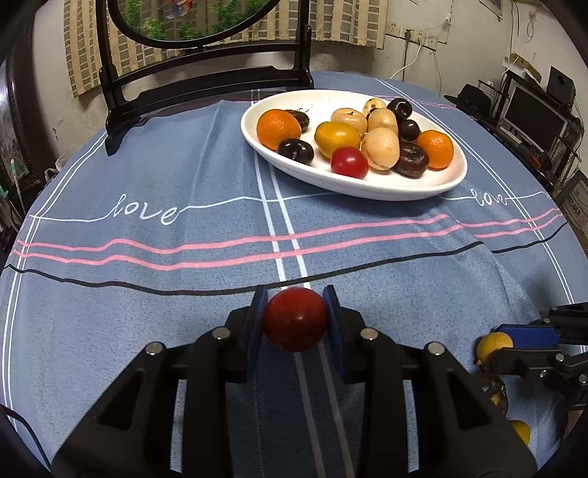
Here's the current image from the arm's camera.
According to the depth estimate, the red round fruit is 0.09 metres from the camera.
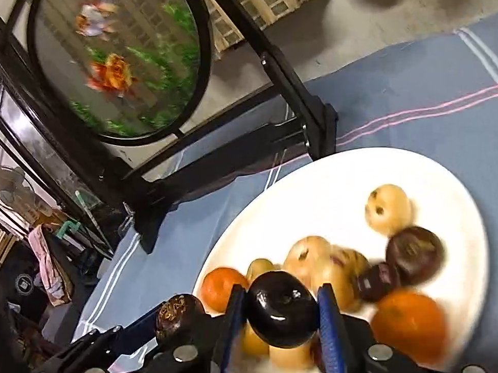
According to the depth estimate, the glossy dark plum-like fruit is 0.11 metres from the camera.
